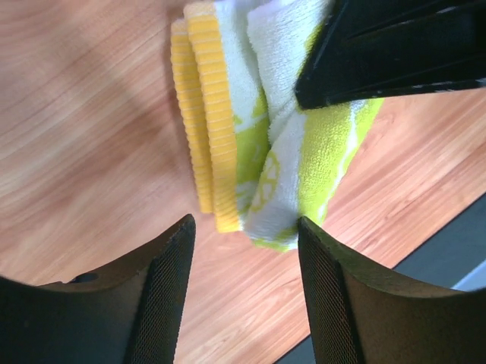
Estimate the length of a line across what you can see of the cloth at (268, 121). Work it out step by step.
True span ≈ 8.4 cm
Edges: (206, 132), (381, 102)
Apparent span = √((381 − 206)² + (132 − 102)²) = 178 px
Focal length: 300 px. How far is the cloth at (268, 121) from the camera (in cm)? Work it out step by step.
Distance from the camera = focal length × true span / apparent span = 300 × 8.4 / 178 = 14.2 cm
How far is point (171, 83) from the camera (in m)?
0.150
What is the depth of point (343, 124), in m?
0.135
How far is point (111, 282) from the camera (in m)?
0.070
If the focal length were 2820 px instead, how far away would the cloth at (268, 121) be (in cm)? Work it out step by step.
Distance from the camera = focal length × true span / apparent span = 2820 × 8.4 / 178 = 133.1 cm
